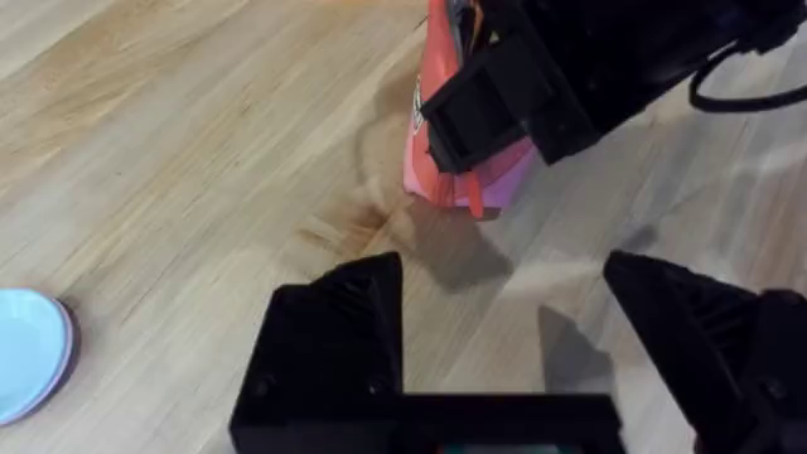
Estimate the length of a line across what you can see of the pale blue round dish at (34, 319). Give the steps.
Real size: about 6.7 cm
Opposite edges: (36, 293), (36, 409)
Size in pixels = 409 - 293 = 116 px
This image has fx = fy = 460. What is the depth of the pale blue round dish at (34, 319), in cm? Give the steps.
Depth = focal length * real size / size in pixels = 460 * 6.7 / 116 = 26.6 cm
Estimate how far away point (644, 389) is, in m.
0.282
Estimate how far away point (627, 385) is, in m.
0.282
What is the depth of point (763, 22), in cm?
14.0
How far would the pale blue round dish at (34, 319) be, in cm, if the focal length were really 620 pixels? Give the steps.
Depth = focal length * real size / size in pixels = 620 * 6.7 / 116 = 35.8 cm
